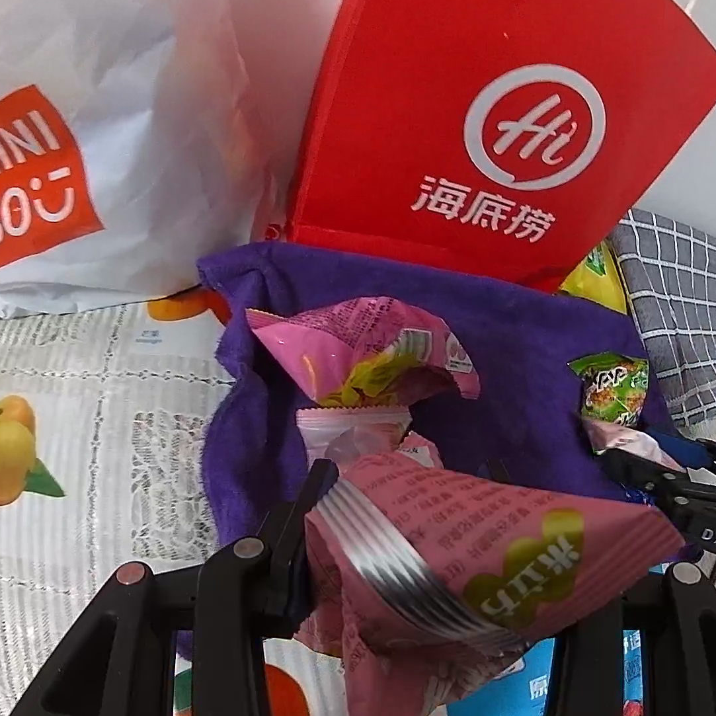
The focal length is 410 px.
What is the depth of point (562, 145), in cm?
19.6
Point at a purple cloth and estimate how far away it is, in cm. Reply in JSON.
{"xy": [521, 336], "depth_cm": 31.2}
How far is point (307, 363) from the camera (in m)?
0.193
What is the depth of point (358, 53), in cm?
14.0
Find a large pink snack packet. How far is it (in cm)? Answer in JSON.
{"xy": [386, 354], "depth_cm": 16.3}
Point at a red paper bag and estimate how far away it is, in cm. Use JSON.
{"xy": [507, 88], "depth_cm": 16.3}
